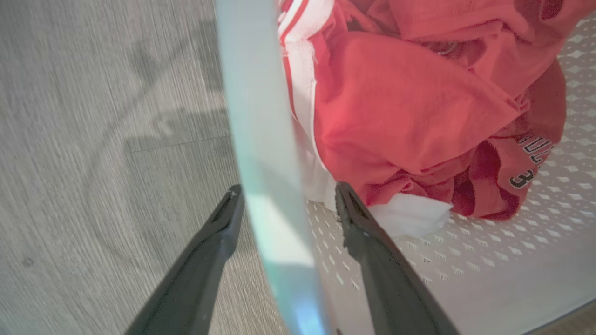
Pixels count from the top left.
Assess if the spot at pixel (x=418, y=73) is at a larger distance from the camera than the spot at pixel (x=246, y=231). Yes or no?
No.
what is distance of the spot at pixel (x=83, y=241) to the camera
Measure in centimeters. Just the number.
20.3
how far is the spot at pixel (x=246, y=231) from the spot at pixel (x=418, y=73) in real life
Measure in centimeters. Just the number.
19.9
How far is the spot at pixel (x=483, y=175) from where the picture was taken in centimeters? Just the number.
18.0
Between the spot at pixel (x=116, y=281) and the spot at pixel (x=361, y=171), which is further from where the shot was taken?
spot at pixel (x=116, y=281)
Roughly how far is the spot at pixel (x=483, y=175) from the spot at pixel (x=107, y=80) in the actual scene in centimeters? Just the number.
31.2
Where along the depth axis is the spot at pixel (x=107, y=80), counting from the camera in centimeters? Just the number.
17.7
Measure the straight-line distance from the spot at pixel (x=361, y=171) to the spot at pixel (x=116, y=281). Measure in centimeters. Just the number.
25.7
